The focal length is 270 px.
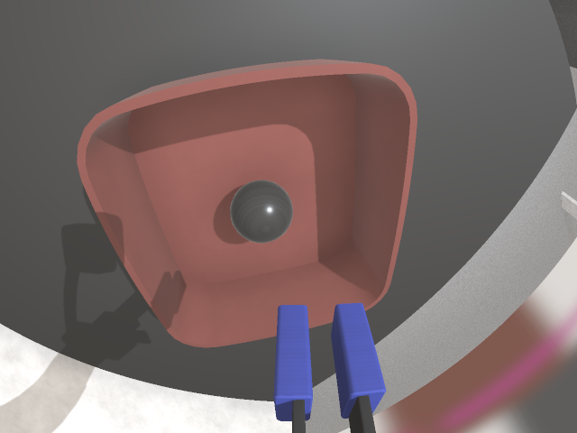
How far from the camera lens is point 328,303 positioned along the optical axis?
28.1cm

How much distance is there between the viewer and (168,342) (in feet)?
1.23

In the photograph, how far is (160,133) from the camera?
0.21 metres

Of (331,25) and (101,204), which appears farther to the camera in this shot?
(331,25)

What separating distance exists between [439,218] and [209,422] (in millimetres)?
616

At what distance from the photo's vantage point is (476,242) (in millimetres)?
413

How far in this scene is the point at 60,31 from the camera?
0.14 meters

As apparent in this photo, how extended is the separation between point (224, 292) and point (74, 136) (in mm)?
235

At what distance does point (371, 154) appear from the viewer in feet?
0.76

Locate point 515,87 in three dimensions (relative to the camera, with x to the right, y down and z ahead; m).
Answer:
(0.316, -0.179, 0.257)

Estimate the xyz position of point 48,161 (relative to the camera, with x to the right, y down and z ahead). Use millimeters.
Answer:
(-240, -55, 194)

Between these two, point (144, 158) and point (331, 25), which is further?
point (144, 158)

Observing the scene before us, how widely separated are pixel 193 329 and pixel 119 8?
0.31 m

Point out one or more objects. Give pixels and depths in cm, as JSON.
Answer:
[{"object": "bin", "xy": [236, 140], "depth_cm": 23.2}, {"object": "ball", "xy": [261, 211], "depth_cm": 21.7}]

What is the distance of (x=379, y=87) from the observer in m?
0.18

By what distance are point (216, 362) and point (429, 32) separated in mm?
571

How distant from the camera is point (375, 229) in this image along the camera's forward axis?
255 millimetres

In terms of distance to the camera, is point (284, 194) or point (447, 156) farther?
point (447, 156)
